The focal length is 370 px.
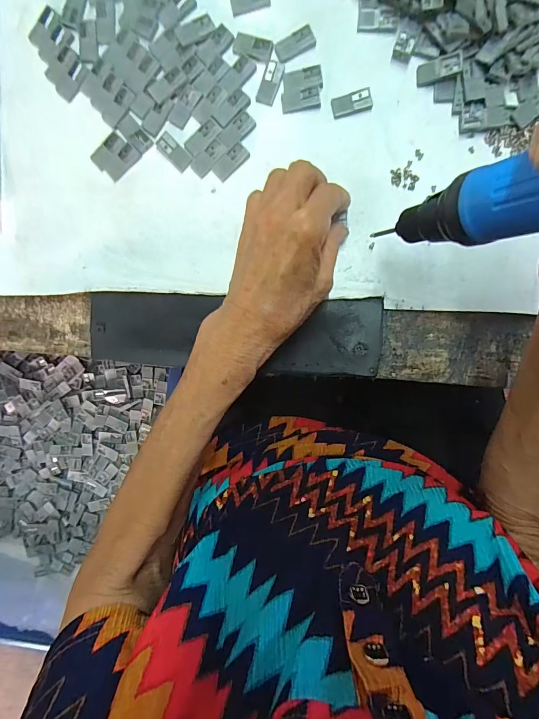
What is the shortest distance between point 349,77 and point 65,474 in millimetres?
505

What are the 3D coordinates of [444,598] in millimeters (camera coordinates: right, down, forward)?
(96, 130, 200)

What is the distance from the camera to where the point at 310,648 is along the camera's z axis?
0.585 feet

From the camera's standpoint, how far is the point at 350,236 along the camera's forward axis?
0.268 meters

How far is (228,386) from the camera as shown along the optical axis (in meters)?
0.224

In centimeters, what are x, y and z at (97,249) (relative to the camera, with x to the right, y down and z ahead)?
(-13.0, -8.4, 27.8)

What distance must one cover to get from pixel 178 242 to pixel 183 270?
0.022 metres

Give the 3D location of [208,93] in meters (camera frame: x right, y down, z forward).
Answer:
(-0.044, -0.193, 0.266)

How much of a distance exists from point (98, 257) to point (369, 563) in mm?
287

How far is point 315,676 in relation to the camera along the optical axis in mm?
166

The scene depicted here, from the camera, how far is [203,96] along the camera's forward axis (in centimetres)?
26.6

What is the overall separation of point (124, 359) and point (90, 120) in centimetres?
17.9

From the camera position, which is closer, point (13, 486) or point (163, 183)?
point (163, 183)

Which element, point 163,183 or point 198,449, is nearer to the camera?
point 198,449

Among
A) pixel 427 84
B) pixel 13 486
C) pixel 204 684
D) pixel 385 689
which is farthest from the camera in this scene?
pixel 13 486

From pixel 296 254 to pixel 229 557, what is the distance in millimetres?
195

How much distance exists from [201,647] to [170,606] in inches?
1.03

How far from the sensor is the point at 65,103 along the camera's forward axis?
0.274 meters

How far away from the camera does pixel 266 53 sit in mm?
264

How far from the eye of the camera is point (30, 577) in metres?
0.478

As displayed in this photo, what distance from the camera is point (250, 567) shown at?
22.8 cm

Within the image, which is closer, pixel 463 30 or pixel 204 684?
pixel 204 684

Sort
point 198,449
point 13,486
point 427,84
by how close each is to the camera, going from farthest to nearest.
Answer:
point 13,486 → point 427,84 → point 198,449
